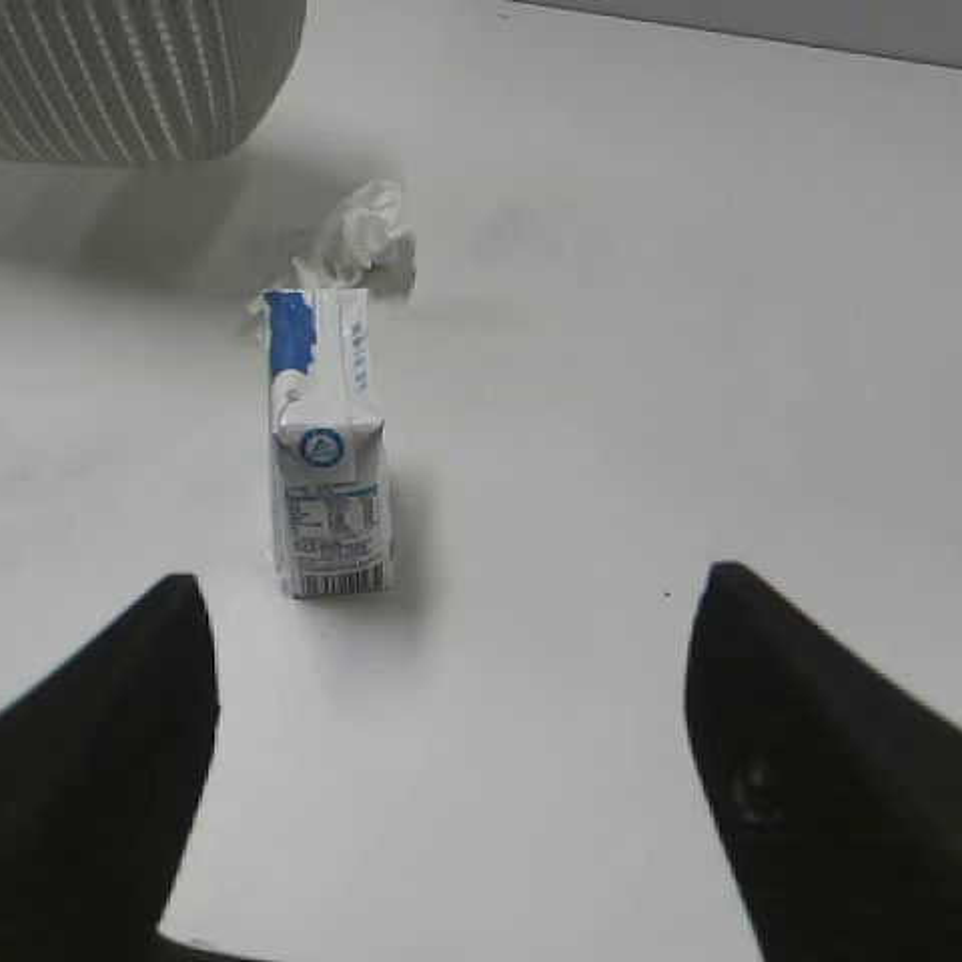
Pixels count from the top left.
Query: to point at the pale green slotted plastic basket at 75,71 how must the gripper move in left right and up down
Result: Left 5.5 inches, then up 1.8 inches.
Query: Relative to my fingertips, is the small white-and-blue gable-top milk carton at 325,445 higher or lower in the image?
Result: Higher.
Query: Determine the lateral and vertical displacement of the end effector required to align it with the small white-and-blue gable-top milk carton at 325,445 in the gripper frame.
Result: Left 1.4 inches, then down 1.8 inches.
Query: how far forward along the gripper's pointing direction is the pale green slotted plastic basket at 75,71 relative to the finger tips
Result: 12.1 inches.
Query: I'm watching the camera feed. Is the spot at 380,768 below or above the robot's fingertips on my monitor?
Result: Below.
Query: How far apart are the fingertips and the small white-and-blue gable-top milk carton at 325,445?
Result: 6.9 inches.
